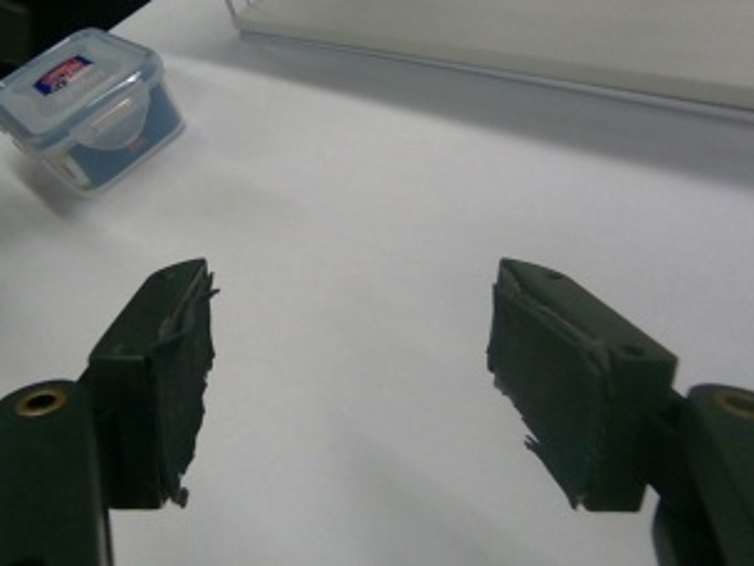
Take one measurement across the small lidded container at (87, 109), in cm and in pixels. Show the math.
Actual size: about 9.1 cm
Edges: (28, 152), (158, 58)
Apparent size = sqrt((158 - 28)^2 + (152 - 58)^2) = 160 px
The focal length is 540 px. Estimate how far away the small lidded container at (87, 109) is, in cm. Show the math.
Depth = focal length * actual size / apparent size = 540 * 9.1 / 160 = 30.7 cm
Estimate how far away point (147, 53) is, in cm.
31.5
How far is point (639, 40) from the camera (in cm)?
24.6
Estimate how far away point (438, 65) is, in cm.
29.9
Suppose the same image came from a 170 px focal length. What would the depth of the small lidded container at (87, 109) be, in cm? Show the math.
Depth = focal length * actual size / apparent size = 170 * 9.1 / 160 = 9.7 cm
